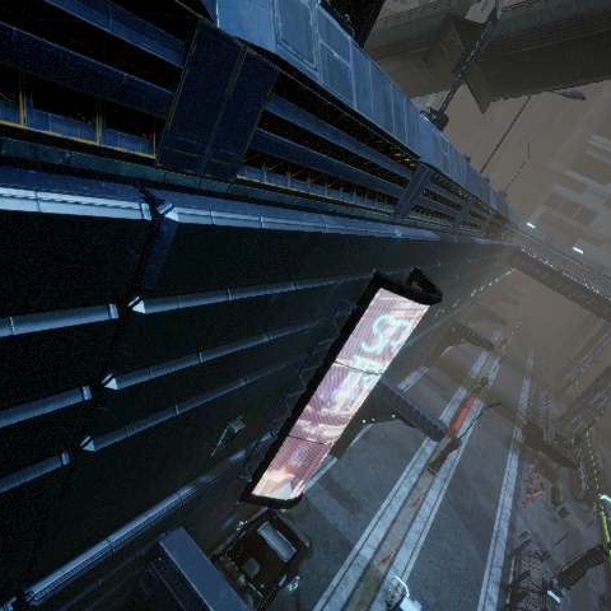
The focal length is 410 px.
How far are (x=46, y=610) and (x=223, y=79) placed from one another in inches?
297

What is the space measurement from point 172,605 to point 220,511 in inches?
107

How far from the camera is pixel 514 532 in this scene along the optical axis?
71.5ft

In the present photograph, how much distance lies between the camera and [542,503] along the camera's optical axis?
25.6m

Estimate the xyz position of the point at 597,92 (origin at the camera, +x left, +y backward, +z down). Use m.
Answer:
(-54.36, -76.94, -39.72)

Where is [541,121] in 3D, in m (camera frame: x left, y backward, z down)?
(-36.96, -64.57, -28.83)

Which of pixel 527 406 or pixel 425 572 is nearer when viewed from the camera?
pixel 425 572

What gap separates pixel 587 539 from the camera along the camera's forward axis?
80.4 feet

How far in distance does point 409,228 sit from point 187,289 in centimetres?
683

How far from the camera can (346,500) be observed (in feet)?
59.3

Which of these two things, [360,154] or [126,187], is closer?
[126,187]

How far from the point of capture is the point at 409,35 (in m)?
16.0

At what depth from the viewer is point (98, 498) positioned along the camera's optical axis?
557 cm

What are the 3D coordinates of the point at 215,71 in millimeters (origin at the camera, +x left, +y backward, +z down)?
(732, -3299, -1900)

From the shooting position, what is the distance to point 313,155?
5089 mm

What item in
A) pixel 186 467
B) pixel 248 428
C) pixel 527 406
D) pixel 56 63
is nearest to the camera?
pixel 56 63

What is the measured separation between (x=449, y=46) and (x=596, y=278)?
4109 cm

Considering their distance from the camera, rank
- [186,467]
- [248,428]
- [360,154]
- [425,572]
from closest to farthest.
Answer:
[360,154] → [186,467] → [248,428] → [425,572]

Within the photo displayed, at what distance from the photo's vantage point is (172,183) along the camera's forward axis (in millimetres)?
3624

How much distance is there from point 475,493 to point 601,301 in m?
21.8

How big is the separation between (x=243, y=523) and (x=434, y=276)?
10532 millimetres

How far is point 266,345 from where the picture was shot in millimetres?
6360

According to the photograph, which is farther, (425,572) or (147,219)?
(425,572)
